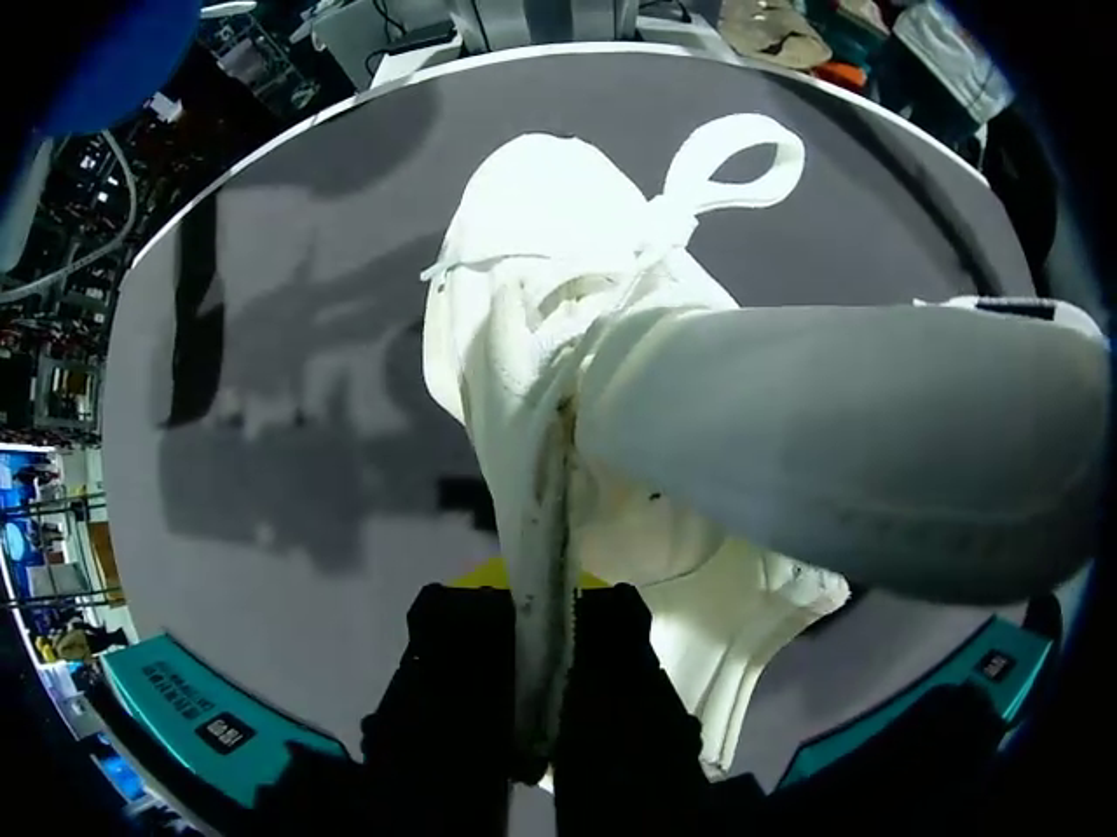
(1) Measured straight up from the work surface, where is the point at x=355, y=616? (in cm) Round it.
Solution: 0
